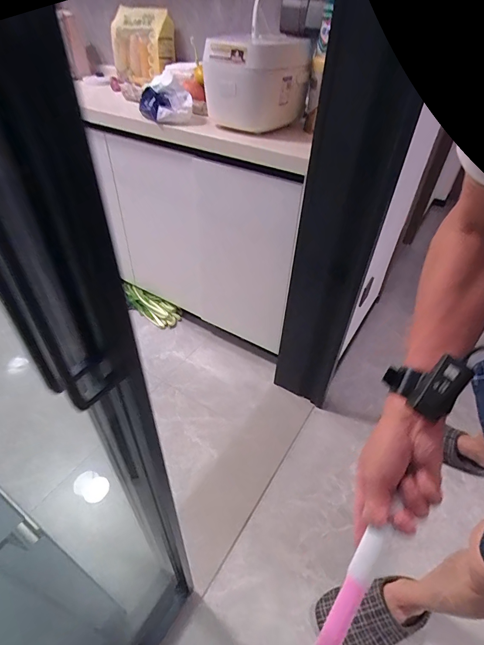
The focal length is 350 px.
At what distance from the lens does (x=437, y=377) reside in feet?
1.156

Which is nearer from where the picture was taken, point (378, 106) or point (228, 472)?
point (378, 106)

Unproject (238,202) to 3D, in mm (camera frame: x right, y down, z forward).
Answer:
(-13, -473, 1383)

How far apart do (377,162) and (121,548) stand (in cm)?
115.9

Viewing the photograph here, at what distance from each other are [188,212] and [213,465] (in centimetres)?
87.4

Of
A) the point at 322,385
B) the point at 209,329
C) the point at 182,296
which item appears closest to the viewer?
the point at 322,385

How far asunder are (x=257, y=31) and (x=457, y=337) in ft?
3.594

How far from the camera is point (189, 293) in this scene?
146.5 cm

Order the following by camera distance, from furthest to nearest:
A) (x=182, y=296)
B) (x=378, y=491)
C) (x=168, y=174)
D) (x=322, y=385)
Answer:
1. (x=182, y=296)
2. (x=322, y=385)
3. (x=168, y=174)
4. (x=378, y=491)

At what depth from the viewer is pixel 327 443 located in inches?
46.98

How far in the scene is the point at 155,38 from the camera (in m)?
1.357

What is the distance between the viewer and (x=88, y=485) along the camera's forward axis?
1.087 meters

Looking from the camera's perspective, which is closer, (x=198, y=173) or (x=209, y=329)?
(x=198, y=173)

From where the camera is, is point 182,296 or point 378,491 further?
point 182,296

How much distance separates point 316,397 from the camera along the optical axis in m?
1.248

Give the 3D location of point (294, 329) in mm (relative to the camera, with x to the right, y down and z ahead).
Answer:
(167, 23, 1122)

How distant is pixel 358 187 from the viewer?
802 millimetres

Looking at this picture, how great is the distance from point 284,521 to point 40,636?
628 millimetres

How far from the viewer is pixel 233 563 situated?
931 mm

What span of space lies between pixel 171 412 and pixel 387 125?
1090 mm

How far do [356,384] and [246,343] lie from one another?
531mm

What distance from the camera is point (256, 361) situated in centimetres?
152.9

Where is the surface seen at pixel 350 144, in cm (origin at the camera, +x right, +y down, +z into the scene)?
(23.6, -38.5, 75.9)
